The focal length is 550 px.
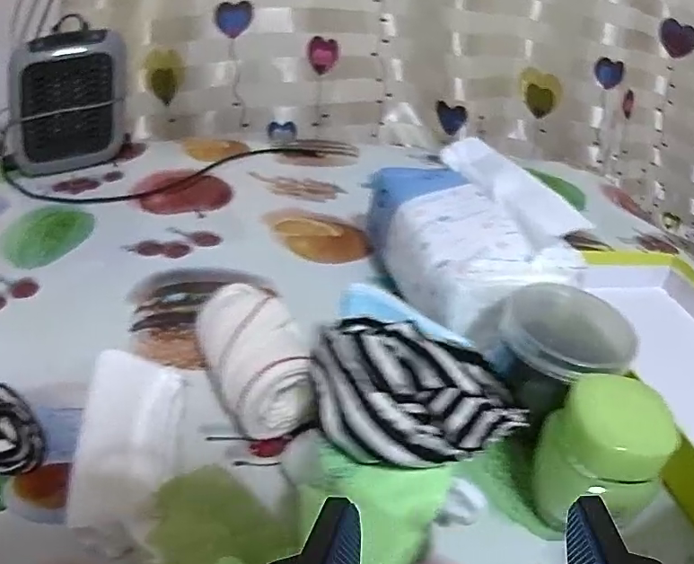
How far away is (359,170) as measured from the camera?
53.6cm

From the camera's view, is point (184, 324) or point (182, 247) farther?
point (182, 247)

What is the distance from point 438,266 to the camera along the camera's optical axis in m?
0.296

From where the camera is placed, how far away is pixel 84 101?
46.4cm

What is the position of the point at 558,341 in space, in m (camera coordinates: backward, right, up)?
(-0.238, 0.096, -0.026)

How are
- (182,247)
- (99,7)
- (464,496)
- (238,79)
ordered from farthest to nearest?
(238,79) → (99,7) → (182,247) → (464,496)

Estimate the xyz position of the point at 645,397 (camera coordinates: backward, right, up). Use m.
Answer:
(-0.207, 0.126, -0.047)

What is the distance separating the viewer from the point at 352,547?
10.6 cm

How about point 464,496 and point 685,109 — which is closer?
point 464,496

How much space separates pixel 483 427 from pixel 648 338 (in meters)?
0.236

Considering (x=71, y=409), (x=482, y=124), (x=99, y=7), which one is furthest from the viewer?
(x=482, y=124)

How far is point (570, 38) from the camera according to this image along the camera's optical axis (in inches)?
26.03

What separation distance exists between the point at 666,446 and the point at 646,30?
2.390 feet

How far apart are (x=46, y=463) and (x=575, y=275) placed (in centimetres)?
29.7

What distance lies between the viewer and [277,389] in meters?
0.232

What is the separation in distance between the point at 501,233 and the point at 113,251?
26.5 cm

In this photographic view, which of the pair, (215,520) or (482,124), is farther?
(482,124)

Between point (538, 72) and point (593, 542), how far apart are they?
742mm

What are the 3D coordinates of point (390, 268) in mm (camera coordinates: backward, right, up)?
(-360, 28, 9)

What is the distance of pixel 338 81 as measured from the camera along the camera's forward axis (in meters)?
0.677

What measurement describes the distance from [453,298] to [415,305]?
0.043 metres

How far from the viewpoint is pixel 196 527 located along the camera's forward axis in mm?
168

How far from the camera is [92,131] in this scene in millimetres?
481
